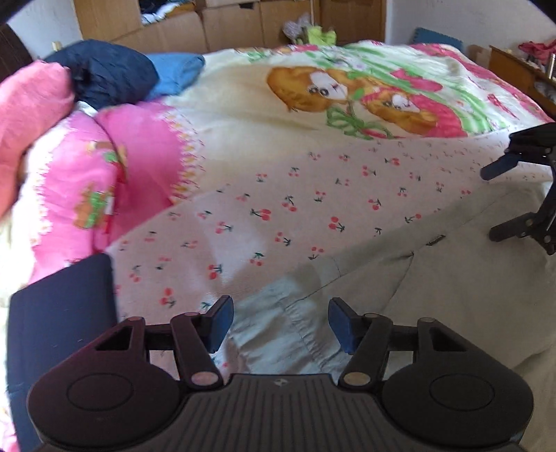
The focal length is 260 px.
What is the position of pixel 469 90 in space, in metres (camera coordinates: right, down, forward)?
(0.492, -0.387, 0.452)

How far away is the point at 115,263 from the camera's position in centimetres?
22.2

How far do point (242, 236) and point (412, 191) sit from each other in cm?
17.4

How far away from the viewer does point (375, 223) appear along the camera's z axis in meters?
0.22

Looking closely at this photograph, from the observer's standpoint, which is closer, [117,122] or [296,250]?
[296,250]

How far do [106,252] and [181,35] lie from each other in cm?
183.9

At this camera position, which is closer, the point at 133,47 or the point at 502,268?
the point at 502,268

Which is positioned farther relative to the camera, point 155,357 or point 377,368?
point 155,357

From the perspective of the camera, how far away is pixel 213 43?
1.41 meters

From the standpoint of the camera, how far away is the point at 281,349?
16.3 centimetres

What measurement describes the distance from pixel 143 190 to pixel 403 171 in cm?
29.7

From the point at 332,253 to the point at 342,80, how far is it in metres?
0.39

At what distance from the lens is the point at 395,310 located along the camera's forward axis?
0.17 m

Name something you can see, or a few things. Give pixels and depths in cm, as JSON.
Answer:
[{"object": "gathered waistband", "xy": [278, 323], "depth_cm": 17.4}, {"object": "blue cloth", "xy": [181, 70], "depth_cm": 47.0}, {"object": "cherry-print sheet", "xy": [278, 208], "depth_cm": 23.7}, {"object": "cartoon-print bedspread", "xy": [347, 93], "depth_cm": 40.5}, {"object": "dark blue garment", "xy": [104, 72], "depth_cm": 32.0}]

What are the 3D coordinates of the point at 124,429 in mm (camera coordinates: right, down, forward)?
(-33, 40, 36)

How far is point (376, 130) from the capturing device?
0.36m

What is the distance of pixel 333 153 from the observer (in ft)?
0.89

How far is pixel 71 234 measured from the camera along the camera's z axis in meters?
0.23
